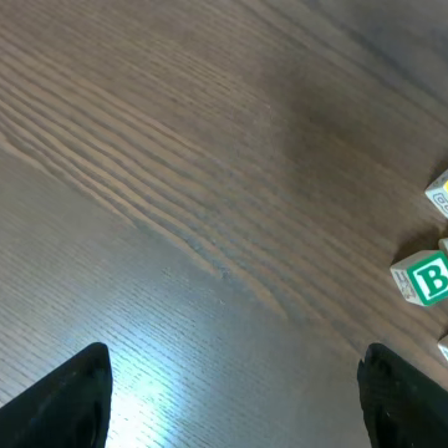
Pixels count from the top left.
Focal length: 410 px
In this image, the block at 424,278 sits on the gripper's right.
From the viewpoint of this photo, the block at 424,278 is 28 cm away.
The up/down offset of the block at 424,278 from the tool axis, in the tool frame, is 8 cm down.
